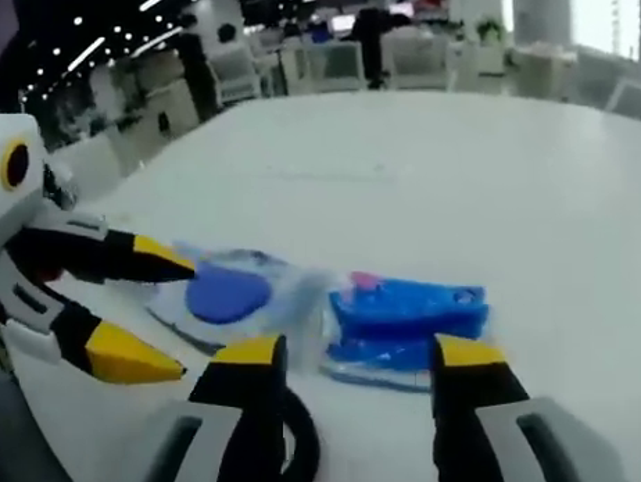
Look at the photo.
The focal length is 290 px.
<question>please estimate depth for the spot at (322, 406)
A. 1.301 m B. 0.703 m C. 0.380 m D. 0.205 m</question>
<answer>D</answer>
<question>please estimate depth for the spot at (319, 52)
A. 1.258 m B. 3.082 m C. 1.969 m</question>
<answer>C</answer>
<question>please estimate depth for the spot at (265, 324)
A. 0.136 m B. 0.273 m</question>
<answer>B</answer>
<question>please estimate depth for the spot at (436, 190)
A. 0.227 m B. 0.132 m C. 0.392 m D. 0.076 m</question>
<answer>C</answer>
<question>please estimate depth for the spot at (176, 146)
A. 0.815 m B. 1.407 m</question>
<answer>A</answer>
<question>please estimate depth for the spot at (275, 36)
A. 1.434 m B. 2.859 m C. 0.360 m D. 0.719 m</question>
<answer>B</answer>
